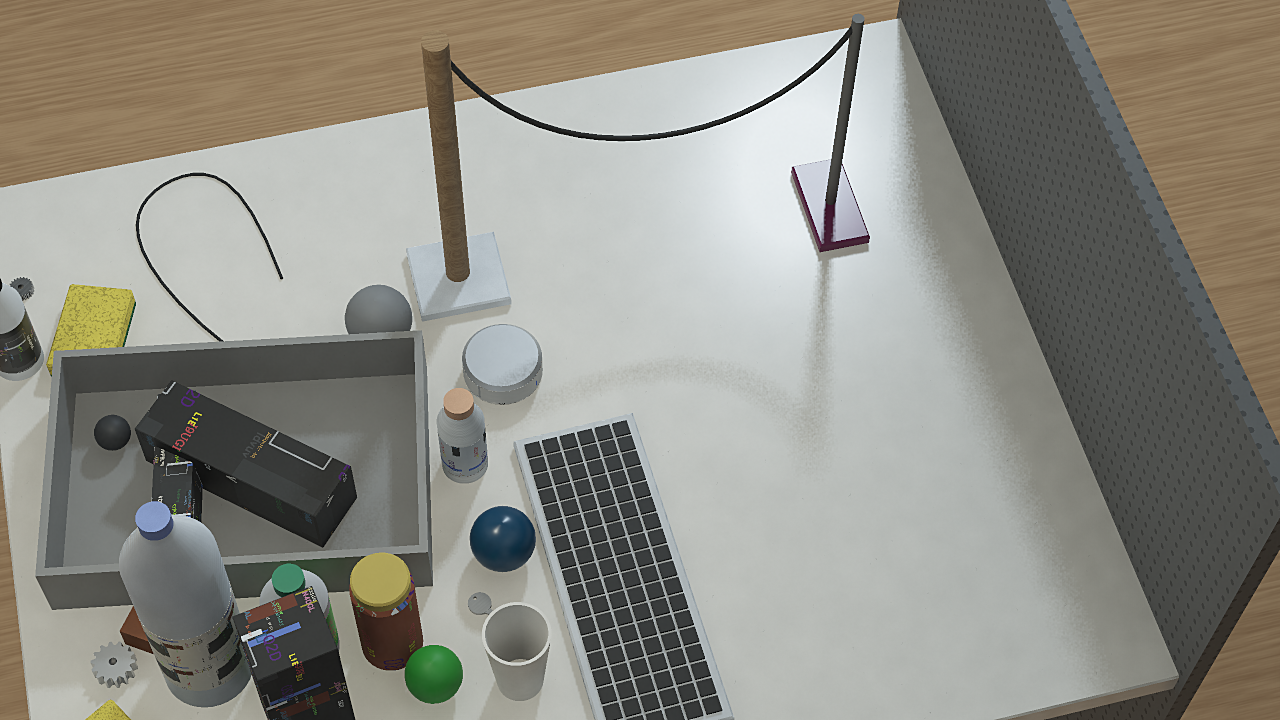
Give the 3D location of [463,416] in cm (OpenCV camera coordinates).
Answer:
(-17.5, 5.6, 211.4)

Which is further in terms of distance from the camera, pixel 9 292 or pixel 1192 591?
pixel 9 292

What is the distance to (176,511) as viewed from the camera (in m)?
2.120

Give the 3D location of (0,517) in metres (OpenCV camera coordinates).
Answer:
(-0.883, 0.218, 2.938)

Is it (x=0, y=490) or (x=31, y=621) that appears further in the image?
(x=0, y=490)

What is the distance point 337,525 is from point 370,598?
8.44 inches

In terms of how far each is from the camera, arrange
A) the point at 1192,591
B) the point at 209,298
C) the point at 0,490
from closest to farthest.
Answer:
the point at 1192,591, the point at 209,298, the point at 0,490

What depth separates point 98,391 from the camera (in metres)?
2.257

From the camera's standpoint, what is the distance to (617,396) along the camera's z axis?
7.444 feet

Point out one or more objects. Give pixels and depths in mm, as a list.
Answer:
- jar (385, 610): 1981 mm
- cup (517, 643): 2076 mm

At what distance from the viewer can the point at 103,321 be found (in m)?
2.279

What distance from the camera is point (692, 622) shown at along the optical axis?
2.110 m

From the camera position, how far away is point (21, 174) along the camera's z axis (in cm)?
325.4

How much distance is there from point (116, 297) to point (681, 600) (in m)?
0.702

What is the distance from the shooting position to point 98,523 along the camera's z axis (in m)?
2.175

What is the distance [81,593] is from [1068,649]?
98.0cm

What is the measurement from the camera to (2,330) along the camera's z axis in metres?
2.187

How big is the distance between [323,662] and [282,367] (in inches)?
17.35
